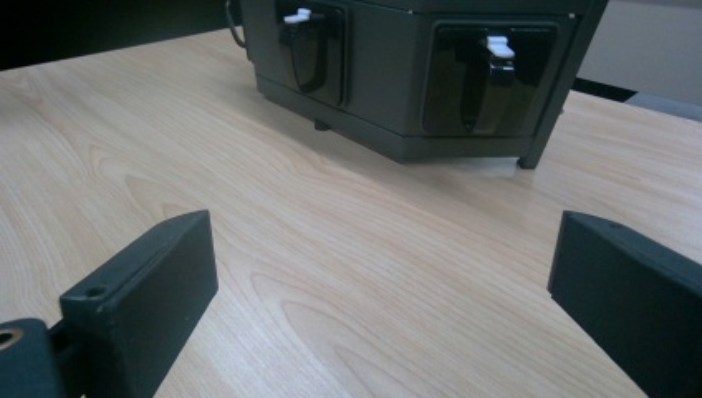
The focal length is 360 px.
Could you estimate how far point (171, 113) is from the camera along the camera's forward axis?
1.457ft

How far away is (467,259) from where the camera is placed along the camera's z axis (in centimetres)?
26.1

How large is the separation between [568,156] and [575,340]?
0.788 ft

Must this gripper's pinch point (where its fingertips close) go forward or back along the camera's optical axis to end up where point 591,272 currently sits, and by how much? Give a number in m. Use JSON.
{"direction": "back", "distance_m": 0.029}

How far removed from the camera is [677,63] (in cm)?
126.1

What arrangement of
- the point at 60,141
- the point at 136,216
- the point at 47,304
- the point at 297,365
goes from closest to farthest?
the point at 297,365 → the point at 47,304 → the point at 136,216 → the point at 60,141

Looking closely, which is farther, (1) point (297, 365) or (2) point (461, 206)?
(2) point (461, 206)

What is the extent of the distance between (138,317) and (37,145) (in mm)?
425

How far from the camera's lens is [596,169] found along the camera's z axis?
36.6 cm

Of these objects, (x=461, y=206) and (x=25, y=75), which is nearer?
(x=461, y=206)

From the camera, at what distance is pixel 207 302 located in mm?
91

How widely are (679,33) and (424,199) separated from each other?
1500mm

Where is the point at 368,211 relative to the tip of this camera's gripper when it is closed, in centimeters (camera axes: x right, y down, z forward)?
(0.6, 0.4, 19.1)

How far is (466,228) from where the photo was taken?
0.289 meters

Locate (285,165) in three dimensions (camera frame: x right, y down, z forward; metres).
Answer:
(-0.064, -0.034, 0.356)

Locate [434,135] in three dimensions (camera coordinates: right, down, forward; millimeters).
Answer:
(78, -59, 333)

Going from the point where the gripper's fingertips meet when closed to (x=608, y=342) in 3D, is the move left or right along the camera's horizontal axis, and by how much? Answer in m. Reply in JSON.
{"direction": "right", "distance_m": 0.049}

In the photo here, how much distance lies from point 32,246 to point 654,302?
0.343 m

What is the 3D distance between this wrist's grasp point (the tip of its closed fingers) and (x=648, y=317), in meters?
0.067

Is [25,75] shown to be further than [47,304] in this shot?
Yes

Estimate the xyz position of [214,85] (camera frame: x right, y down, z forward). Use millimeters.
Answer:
(-199, -166, 525)

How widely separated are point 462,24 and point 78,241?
32.7cm

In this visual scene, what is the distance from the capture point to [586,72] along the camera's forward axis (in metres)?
1.449

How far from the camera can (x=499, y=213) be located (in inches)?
12.03

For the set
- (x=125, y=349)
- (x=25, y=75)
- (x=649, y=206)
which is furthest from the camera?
(x=25, y=75)

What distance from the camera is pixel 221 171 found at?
343 millimetres

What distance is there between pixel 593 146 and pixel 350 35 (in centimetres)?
30.0
